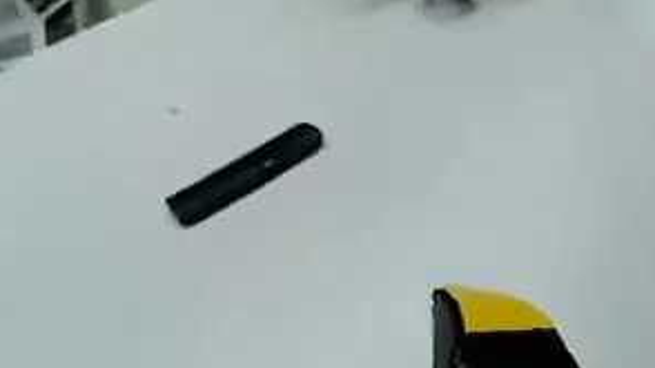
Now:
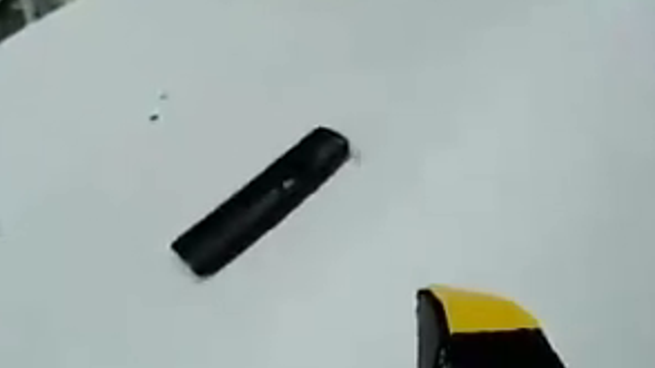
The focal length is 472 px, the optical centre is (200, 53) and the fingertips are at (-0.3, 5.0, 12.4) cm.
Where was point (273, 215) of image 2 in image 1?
[252, 185]
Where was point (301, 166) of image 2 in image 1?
[280, 151]
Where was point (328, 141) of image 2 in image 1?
[306, 133]
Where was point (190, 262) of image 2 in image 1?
[178, 213]
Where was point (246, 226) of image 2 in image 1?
[228, 192]
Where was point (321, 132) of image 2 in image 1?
[302, 127]
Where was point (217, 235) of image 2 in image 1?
[203, 197]
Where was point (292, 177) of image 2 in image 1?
[272, 158]
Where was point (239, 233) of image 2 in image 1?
[222, 196]
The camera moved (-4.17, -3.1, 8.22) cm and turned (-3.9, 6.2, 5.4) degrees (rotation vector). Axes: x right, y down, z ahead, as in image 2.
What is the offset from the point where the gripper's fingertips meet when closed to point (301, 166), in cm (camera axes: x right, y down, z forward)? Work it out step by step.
In image 1: (280, 151)
Lens distortion: small
Corrected for the turn = (280, 151) rotated by (3.9, -6.2, -5.4) degrees = (235, 112)
Shift in x = 235 - 301 = -66 px
Pixels from centre = 235 - 200 = 35 px
Depth = (focal length * move right - pixels from centre * move ahead) / shift = (472 * (-4.17) - 35 * 8.22) / (-66) = (-1968.24 - 287.7) / (-66) = -2255.94 / (-66) = 34.2 cm
Right of the camera ≈ 7.6 cm
Down from the camera ≈ 8.4 cm
From the fingertips = (right, down, depth) - fingertips = (7.6, 8.4, 34.2) - (-0.3, 5.0, 12.4) = (7.9, 3.4, 21.8) cm
Is that point where the fingertips would close? no
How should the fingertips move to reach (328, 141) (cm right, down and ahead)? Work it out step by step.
In image 1: (306, 133)
Lens distortion: small
Corrected for the turn = (306, 133) rotated by (3.9, -6.2, -5.4) degrees = (258, 91)
Shift in x = 258 - 328 = -70 px
Pixels from centre = 258 - 200 = 58 px
Depth = (focal length * move right - pixels from centre * move ahead) / shift = (472 * (-4.17) - 58 * 8.22) / (-70) = (-1968.24 - 476.76) / (-70) = -2445 / (-70) = 34.9 cm
Right of the camera ≈ 9.9 cm
Down from the camera ≈ 6.8 cm
From the fingertips = (right, down, depth) - fingertips = (9.9, 6.8, 34.9) - (-0.3, 5.0, 12.4) = (10.2, 1.8, 22.5) cm
Is that point where the fingertips would close? no
